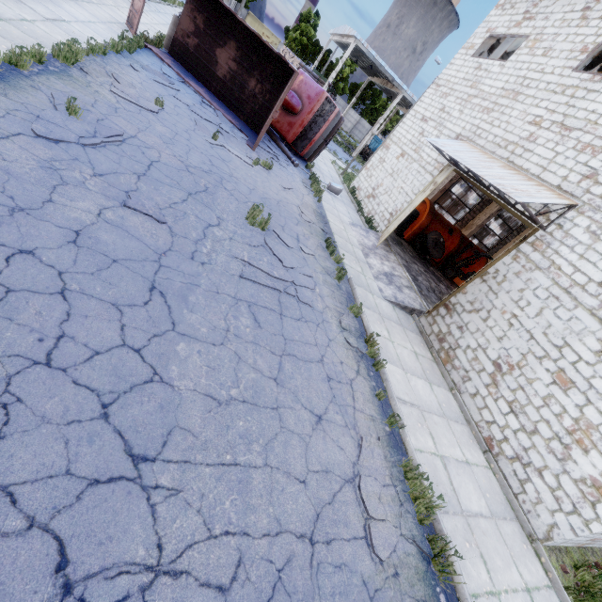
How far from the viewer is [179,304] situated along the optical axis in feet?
14.8

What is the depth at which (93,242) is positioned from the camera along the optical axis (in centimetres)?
432

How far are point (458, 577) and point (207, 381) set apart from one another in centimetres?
443

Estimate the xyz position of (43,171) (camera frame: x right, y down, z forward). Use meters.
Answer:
(-3.95, -1.99, 4.62)

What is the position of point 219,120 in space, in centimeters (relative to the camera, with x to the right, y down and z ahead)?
(-324, -716, 1197)

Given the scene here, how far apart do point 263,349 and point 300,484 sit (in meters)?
2.03

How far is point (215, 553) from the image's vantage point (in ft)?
9.21

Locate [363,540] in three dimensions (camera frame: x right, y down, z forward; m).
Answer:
(0.79, 3.03, 3.81)

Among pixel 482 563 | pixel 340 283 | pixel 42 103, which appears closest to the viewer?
pixel 482 563

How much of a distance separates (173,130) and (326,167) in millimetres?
13138

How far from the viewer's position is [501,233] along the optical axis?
46969 millimetres

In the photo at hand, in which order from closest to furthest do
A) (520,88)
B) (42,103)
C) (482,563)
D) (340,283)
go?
(482,563) → (42,103) → (340,283) → (520,88)

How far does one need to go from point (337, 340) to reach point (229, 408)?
3.23 m

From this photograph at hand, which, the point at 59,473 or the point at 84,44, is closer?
the point at 59,473

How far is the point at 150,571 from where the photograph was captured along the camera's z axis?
247 cm

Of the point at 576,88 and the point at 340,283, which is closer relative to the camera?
the point at 340,283

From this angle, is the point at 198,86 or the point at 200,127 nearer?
the point at 200,127

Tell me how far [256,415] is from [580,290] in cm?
829

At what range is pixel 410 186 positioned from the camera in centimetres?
1442

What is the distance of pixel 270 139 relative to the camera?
50.5ft

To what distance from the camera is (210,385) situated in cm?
394

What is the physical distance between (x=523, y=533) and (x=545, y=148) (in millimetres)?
10646

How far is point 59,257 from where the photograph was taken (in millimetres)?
3834
